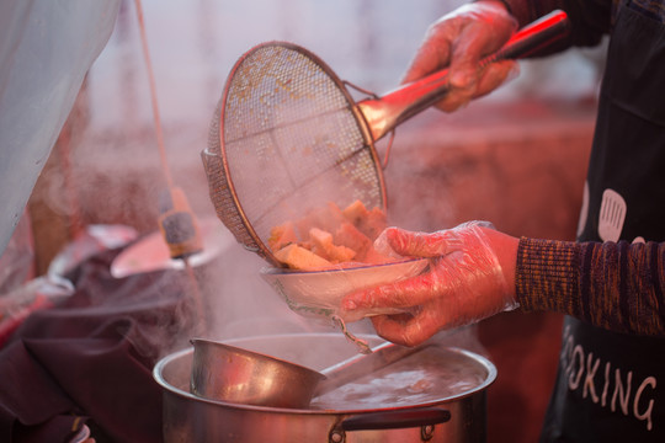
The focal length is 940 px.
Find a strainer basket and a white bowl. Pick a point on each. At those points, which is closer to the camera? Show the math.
Strainer basket: at (313, 134), depth ≈ 108.3 cm
White bowl: at (336, 286), depth ≈ 87.6 cm
Comparison: 87.6 < 108.3
Closer: white bowl
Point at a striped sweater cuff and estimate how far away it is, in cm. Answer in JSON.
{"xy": [548, 276], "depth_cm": 85.1}
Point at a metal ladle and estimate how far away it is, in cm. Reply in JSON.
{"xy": [276, 373], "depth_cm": 86.7}
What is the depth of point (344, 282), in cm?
87.4
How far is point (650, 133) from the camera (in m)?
1.005
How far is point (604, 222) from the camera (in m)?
1.069
